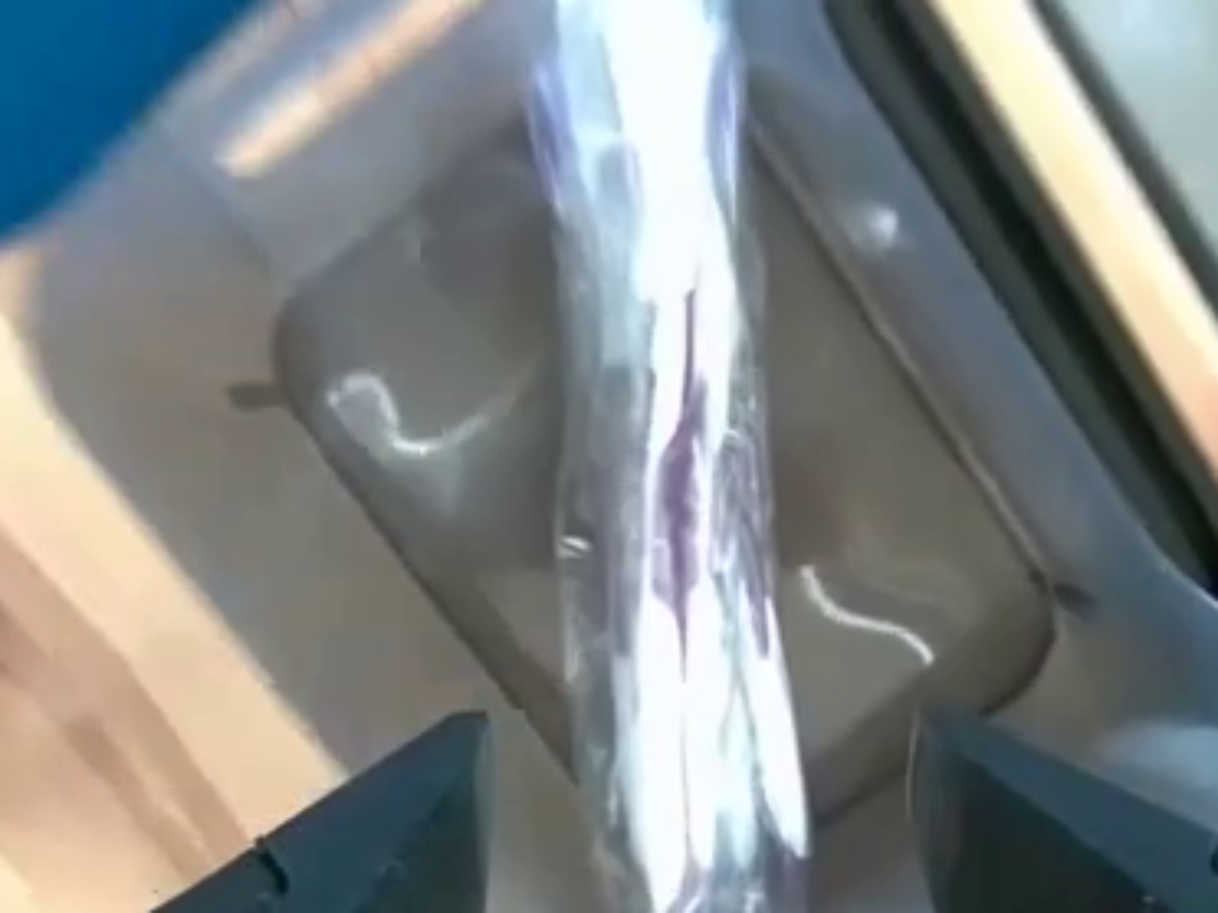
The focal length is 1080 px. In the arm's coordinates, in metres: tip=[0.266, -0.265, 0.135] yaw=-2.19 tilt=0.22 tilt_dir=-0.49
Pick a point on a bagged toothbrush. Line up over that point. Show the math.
Bagged toothbrush: pixel (681, 563)
Spot straight below the gripper: (697, 615)
Error right in the picture ≈ -0.003 m
Error up in the picture ≈ 0.009 m
Picture right, in the arm's axes = (cos(yaw), sin(yaw)) = (cos(-2.19), sin(-2.19)) = (-0.580, -0.814)
Picture up, in the arm's axes = (-sin(yaw), cos(yaw)) = (0.814, -0.580)
Move = error right × picture right + error up × picture up = -0.003 × (-0.580, -0.814) + 0.009 × (0.814, -0.580) = (0.009, -0.003) m
Goal = tip + move = (0.266, -0.265) + (0.009, -0.003) = (0.275, -0.268) m
Length of the move = √(0.009² + (-0.003)²) = 0.009 m
Lined up already (within 0.02 m)? 0.009 < 0.02, so yes
